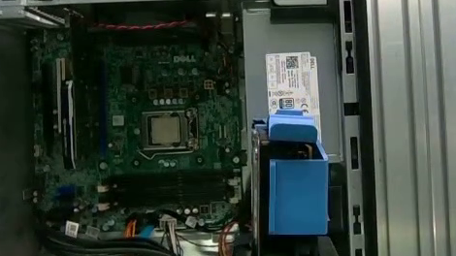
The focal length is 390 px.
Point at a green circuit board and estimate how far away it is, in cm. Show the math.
Position in the image: (156, 127)
Endpoints: (34, 130), (241, 126)
Size in pixels = √((241 - 34)² + (130 - 126)²) = 207 px
Real size ≈ 24.4 cm
Depth = focal length × real size / size in pixels = 390 × 24.4 / 207 = 46.0 cm
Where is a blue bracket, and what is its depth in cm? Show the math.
Position in the image: (298, 180)
Endpoints: (270, 172), (328, 172)
Size in pixels = 328 - 270 = 58 px
Real size ≈ 2.0 cm
Depth = focal length × real size / size in pixels = 390 × 2.0 / 58 = 13.4 cm
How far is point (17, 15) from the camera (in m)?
0.352
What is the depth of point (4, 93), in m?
0.394
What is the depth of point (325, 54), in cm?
32.3
